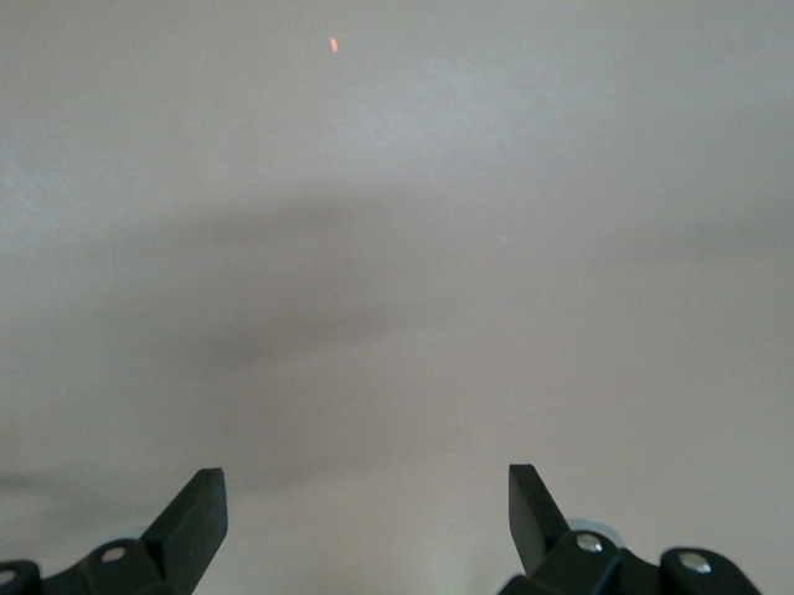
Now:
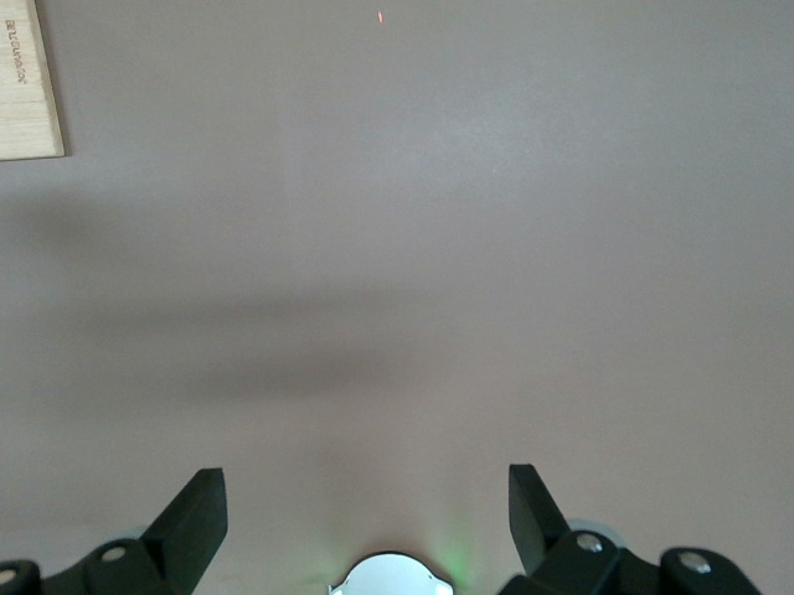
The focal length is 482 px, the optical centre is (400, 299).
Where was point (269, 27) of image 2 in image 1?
[176, 74]
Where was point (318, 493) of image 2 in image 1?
out of view
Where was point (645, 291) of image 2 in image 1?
[693, 369]
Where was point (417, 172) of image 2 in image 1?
[402, 254]
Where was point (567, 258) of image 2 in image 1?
[598, 340]
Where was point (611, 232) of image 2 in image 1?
[650, 304]
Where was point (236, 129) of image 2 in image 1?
[149, 218]
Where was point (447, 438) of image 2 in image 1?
[463, 555]
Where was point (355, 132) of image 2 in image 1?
[313, 208]
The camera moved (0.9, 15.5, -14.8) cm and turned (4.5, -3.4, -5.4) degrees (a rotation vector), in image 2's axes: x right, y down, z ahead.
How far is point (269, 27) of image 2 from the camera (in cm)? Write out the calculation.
Match in image 1: (176, 74)
Lens distortion: small
With the camera's turn undone = (176, 74) rotated by (-4.5, 3.4, 5.4) degrees = (236, 106)
Parallax in y = 106 - 27 = 79 px
Pixels from centre = 106 - 299 = -193 px
Depth = (focal length * move down - pixels from centre * move ahead) / parallax = (482 * 15.5 - (-193) * (-14.8)) / 79 = (7471 - 2856.4) / 79 = 4614.6 / 79 = 58.4 cm
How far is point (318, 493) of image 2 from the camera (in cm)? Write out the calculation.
Match in image 1: out of view, so can't triangulate
Estimated depth ≈ 70.1 cm
